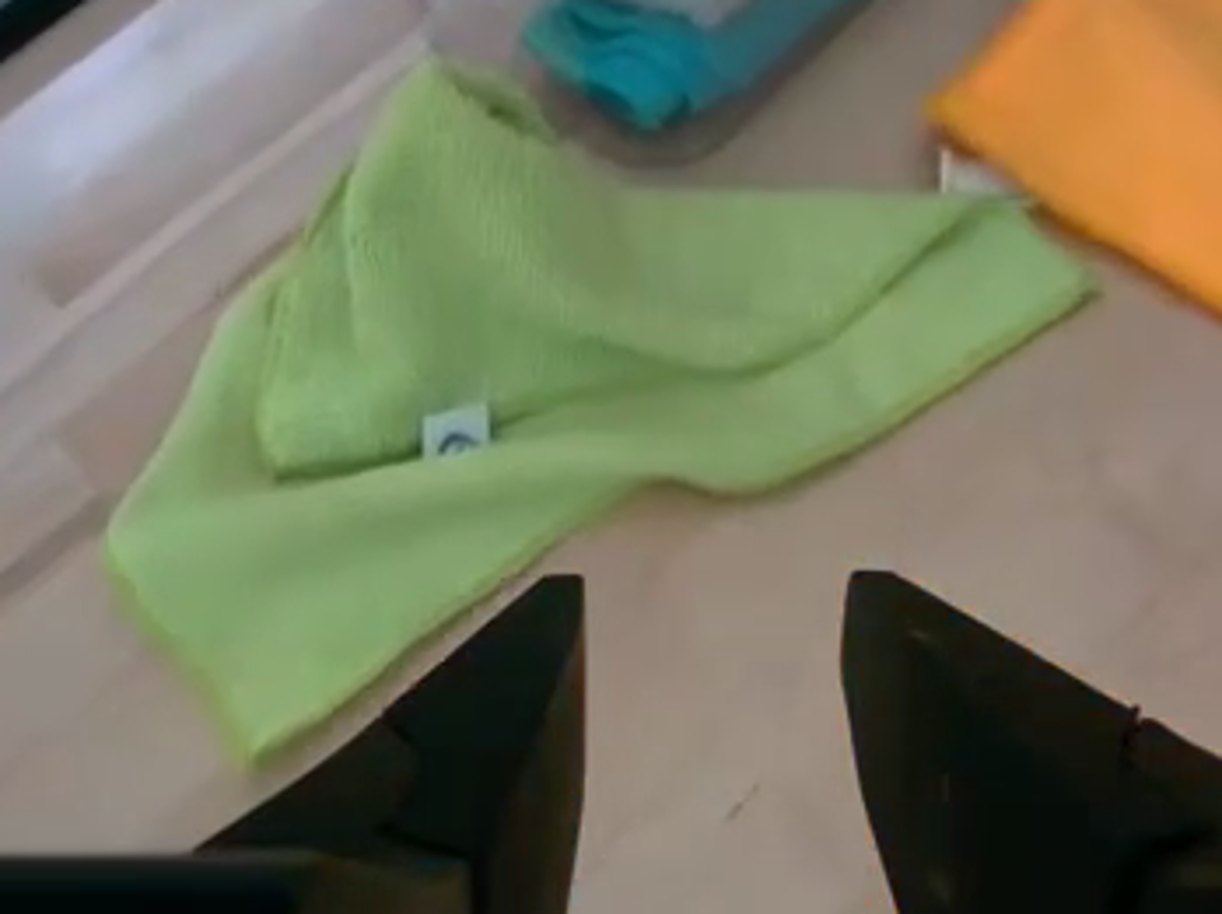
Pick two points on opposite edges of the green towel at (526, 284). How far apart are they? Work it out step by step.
Real size ≈ 13.1 cm
Endpoints: (417, 72), (632, 489)
Size in the image = √((632 - 417)² + (489 - 72)²) = 469 px
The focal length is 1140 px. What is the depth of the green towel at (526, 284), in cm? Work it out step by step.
Depth = focal length · real size / size in the image = 1140 · 13.1 / 469 = 31.8 cm
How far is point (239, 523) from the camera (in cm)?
33.7
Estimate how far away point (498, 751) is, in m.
0.07
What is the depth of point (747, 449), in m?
0.32
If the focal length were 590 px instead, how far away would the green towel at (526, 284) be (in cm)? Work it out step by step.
Depth = focal length · real size / size in the image = 590 · 13.1 / 469 = 16.5 cm
